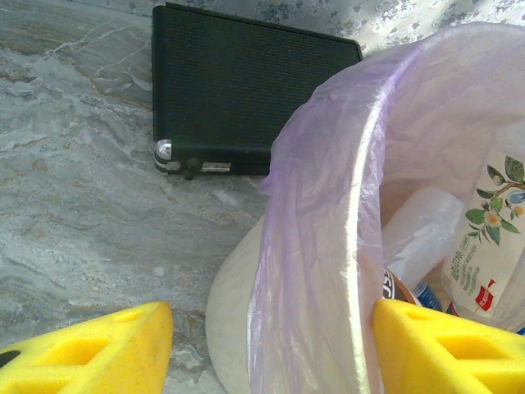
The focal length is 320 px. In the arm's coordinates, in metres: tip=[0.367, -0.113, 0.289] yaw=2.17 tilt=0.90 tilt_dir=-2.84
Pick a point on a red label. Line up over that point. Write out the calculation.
Red label: pixel (487, 301)
Spot straight below the gripper: (177, 329)
Offset right in the image ~ 0.200 m
Offset up in the image ~ 0.017 m
Image right, in the arm's axes = (cos(yaw), sin(yaw)) = (cos(2.17), sin(2.17)) = (-0.564, 0.826)
Image up, in the arm's axes = (-sin(yaw), cos(yaw)) = (-0.826, -0.564)
Move = offset right * image right + offset up * image up = 0.200 * (-0.564, 0.826) + 0.017 * (-0.826, -0.564) = (-0.127, 0.156) m
Target = tip + move = (0.367, -0.113) + (-0.127, 0.156) = (0.240, 0.043) m
Length of the move = sqrt((-0.127)**2 + 0.156**2) = 0.201 m
Lined up already (within 0.02 m)? 0.201 >= 0.02, so no
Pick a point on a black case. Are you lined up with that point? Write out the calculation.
Black case: pixel (232, 77)
Spot straight below the gripper: (177, 329)
Offset right in the image ~ 0.026 m
Offset up in the image ~ 0.275 m
Image right, in the arm's axes = (cos(yaw), sin(yaw)) = (cos(2.17), sin(2.17)) = (-0.564, 0.826)
Image up, in the arm's axes = (-sin(yaw), cos(yaw)) = (-0.826, -0.564)
Move = offset right * image right + offset up * image up = 0.026 * (-0.564, 0.826) + 0.275 * (-0.826, -0.564) = (-0.242, -0.134) m
Target = tip + move = (0.367, -0.113) + (-0.242, -0.134) = (0.125, -0.247) m
Length of the move = sqrt((-0.242)**2 + (-0.134)**2) = 0.277 m
Lined up (within 0.02 m)? 0.277 >= 0.02, so no
